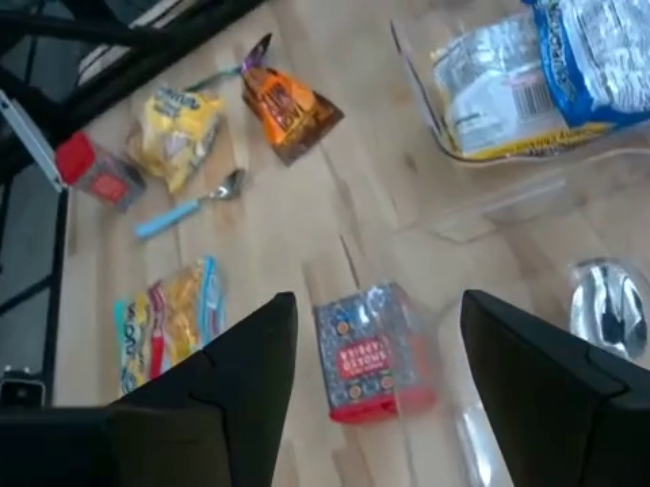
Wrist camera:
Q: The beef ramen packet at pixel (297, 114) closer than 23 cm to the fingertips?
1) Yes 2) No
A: 2)
